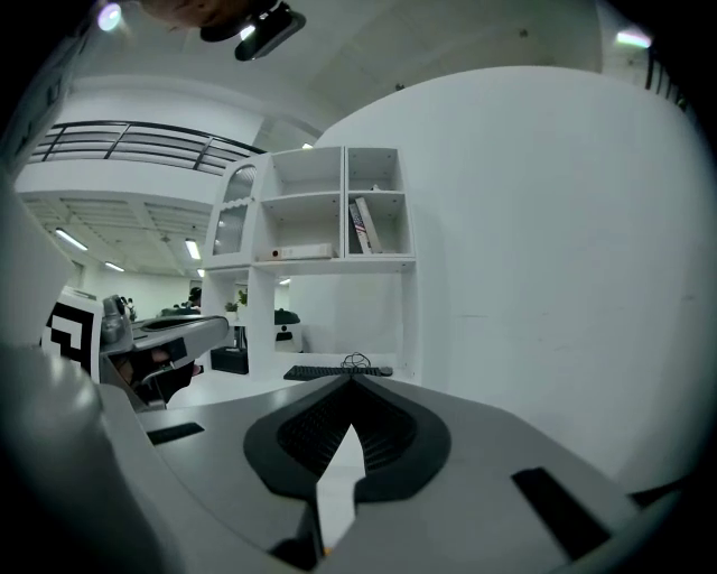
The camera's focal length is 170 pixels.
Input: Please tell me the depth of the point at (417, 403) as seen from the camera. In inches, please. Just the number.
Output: 2.7
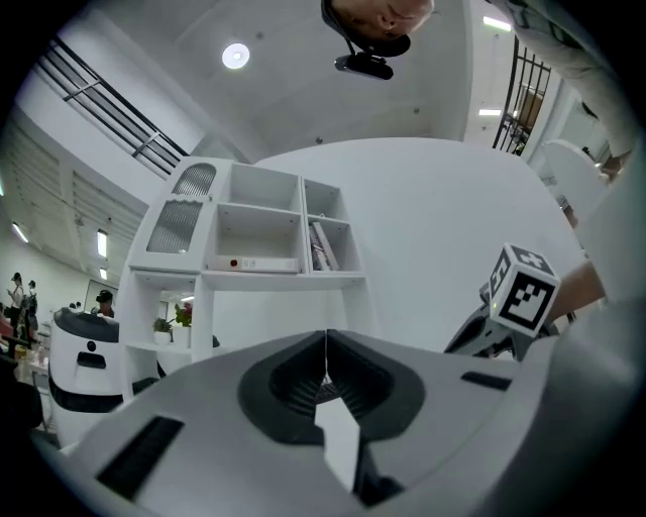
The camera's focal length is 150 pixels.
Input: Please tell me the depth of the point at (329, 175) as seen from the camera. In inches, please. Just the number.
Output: 57.0
